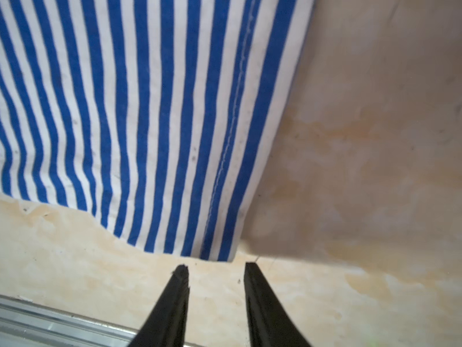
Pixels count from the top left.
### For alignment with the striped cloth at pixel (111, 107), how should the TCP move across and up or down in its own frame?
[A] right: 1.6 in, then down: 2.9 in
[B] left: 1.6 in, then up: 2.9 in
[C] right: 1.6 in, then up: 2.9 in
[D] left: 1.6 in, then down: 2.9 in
[B]

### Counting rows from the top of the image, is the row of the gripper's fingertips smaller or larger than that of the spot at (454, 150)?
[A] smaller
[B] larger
[B]

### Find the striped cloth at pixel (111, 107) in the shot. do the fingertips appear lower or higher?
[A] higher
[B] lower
[B]

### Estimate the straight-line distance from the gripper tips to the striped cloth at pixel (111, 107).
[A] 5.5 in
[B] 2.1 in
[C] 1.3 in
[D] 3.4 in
[D]

